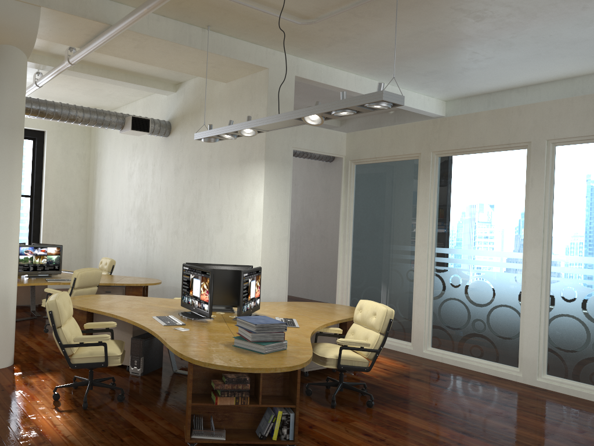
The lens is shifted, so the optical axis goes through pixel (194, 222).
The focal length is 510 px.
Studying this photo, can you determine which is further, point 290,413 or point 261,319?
point 261,319

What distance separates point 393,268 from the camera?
7907 mm

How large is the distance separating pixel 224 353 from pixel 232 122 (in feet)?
11.0

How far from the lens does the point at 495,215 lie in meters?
6.68

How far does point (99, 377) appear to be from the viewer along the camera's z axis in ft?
18.9

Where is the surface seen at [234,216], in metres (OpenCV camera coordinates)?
(0.65, -0.11, 8.24)

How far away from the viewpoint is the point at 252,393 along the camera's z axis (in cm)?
421

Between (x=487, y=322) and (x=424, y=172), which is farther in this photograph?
(x=424, y=172)

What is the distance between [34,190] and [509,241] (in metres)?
10.3

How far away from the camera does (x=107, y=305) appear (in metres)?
6.18

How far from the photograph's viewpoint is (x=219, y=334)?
187 inches

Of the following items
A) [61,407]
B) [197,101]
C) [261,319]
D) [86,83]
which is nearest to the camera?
[261,319]

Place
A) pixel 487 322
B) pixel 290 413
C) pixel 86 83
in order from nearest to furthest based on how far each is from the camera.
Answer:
pixel 290 413
pixel 487 322
pixel 86 83

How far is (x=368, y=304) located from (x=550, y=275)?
8.17ft

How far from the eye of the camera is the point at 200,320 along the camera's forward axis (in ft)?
17.9

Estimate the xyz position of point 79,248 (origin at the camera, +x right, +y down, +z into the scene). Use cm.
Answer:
(-298, 67, 1334)

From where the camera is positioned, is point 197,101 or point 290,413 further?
point 197,101

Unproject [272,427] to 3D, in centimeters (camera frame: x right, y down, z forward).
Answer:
(62, 161, 406)

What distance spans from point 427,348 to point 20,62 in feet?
21.7

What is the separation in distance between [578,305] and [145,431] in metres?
5.12

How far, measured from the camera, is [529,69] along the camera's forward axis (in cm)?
816

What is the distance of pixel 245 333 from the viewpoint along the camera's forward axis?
14.2 feet

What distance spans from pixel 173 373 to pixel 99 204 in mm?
7438
